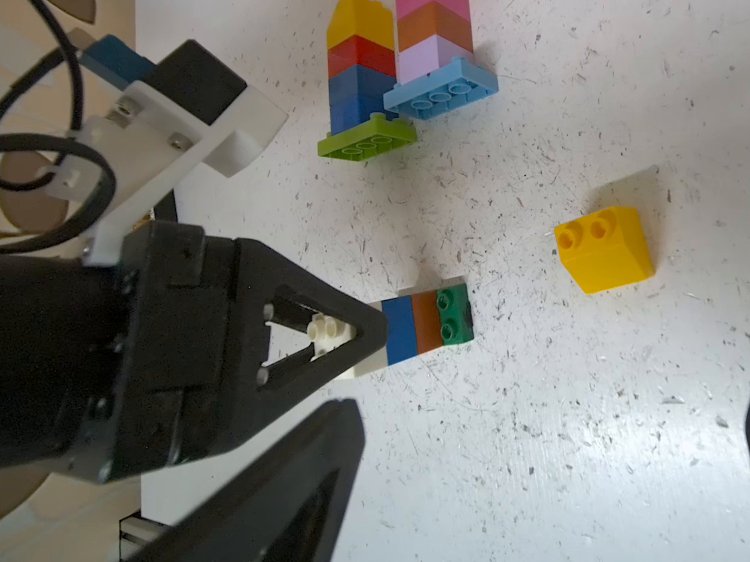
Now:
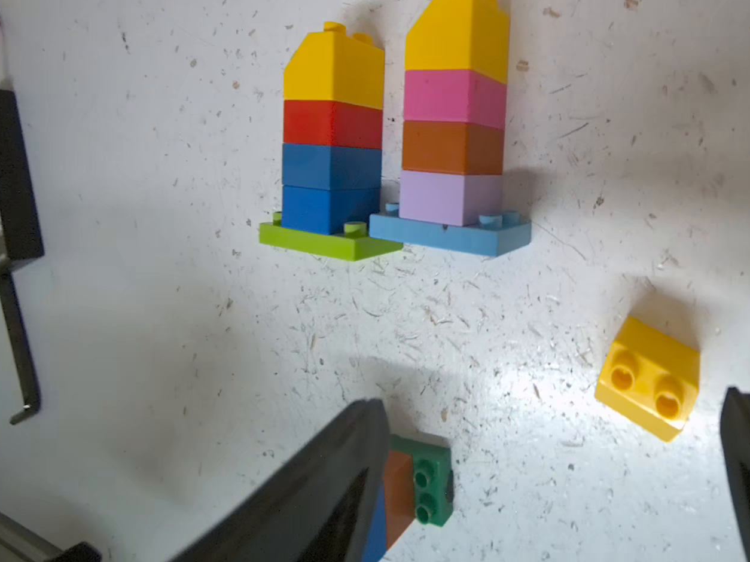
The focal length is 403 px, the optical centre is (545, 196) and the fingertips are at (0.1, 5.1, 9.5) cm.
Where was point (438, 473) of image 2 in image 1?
[456, 299]
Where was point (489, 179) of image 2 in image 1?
[461, 49]
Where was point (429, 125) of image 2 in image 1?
[411, 14]
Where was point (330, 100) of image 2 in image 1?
[354, 35]
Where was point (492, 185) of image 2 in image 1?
[463, 52]
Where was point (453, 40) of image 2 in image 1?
out of view
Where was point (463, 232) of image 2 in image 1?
[440, 71]
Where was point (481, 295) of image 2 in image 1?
[471, 147]
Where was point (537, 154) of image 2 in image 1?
[493, 27]
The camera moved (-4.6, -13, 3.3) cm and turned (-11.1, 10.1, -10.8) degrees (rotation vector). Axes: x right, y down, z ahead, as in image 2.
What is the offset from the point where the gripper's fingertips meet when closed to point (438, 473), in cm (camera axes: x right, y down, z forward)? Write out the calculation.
Same point in image 1: (456, 299)
Lens distortion: small
Corrected for the turn = (456, 299) rotated by (11.1, -10.1, 10.8) degrees = (370, 197)
Disparity in y = 197 − 473 = -276 px
Pixels from centre = 197 − 196 = 1 px
Depth = (focal length × move down − pixels from centre × move ahead) / disparity = (403 × (-13) − 1 × 3.3) / (-276) = (-5239 − 3.3) / (-276) = -5242.3 / (-276) = 19.0 cm
Right of the camera ≈ -5.1 cm
Down from the camera ≈ 12.3 cm
Offset = (right, down, depth) − fingertips = (-5.1, 12.3, 19.0) − (0.1, 5.1, 9.5) = (-5.2, 7.2, 9.5) cm
Between the fingers? no
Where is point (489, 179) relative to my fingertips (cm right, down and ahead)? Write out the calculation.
Same point in image 1: (461, 49)
Lens distortion: small
Corrected for the turn = (461, 49) rotated by (11.1, -10.1, 10.8) degrees = (413, -81)
Disparity in y = -81 − 179 = -260 px
Pixels from centre = -81 − 196 = -277 px
Depth = (focal length × move down − pixels from centre × move ahead) / disparity = (403 × (-13) − (-277) × 3.3) / (-260) = (-5239 − (-914.1)) / (-260) = -4324.9 / (-260) = 16.6 cm
Right of the camera = (x − centre x) × depth / focal length = (489 − 545) × 16.6 / 403 = -2.3 cm
Down from the camera = (y − centre y) × depth / focal length = (179 − 196) × 16.6 / 403 = -0.7 cm
Offset = (right, down, depth) − fingertips = (-2.3, -0.7, 16.6) − (0.1, 5.1, 9.5) = (-2.4, -5.8, 7.1) cm
Between the fingers? no
